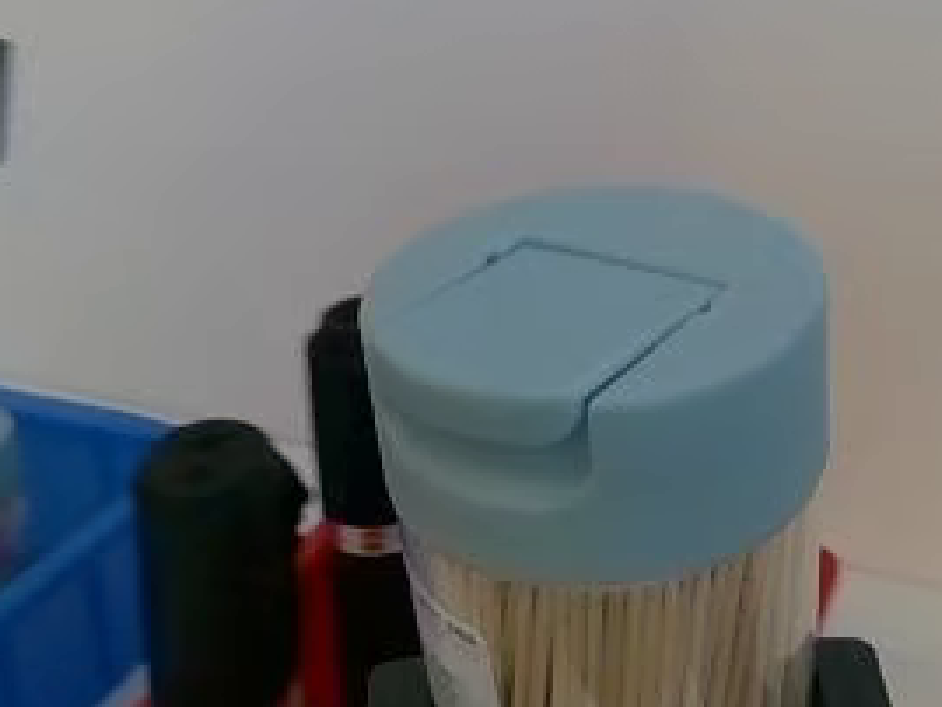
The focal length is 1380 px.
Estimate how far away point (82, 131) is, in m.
0.648
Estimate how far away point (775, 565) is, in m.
0.134
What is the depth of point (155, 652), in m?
0.346
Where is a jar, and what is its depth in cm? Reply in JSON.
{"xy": [593, 362], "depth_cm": 12.2}
